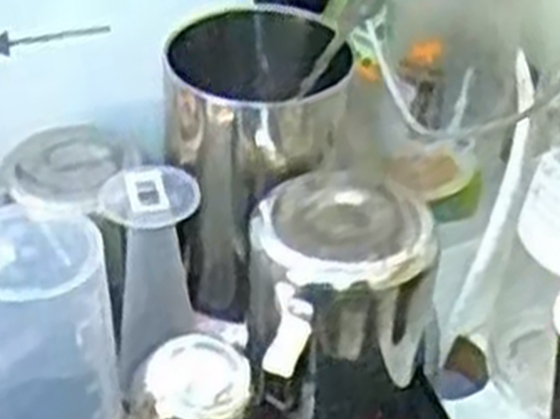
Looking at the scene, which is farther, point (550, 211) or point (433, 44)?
point (433, 44)

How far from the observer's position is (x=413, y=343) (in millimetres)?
721

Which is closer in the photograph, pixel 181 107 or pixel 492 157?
pixel 181 107

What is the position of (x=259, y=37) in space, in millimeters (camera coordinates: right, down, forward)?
(-12, -102, 785)

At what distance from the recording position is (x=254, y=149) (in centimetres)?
73.0

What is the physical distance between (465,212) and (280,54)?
17.1 cm

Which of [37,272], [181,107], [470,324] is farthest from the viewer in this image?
[470,324]

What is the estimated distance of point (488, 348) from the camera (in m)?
0.796

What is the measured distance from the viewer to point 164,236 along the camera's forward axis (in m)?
0.678

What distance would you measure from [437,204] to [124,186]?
24.7cm

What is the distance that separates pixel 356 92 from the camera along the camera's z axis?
0.859 meters

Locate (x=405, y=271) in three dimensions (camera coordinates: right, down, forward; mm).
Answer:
(63, 31, 657)

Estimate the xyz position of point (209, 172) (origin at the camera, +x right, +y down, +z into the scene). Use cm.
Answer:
(-4.0, -2.1, 75.0)

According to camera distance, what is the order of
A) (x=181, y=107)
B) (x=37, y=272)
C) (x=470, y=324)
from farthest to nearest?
1. (x=470, y=324)
2. (x=181, y=107)
3. (x=37, y=272)

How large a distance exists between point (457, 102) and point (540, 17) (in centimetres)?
8.2

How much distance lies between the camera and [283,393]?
0.672m

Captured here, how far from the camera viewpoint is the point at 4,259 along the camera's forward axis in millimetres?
674

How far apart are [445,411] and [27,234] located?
27.1 centimetres

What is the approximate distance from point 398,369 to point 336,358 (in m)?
0.038

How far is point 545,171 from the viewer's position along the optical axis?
2.262 ft

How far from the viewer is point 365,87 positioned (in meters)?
0.866

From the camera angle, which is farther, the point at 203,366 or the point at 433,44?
the point at 433,44
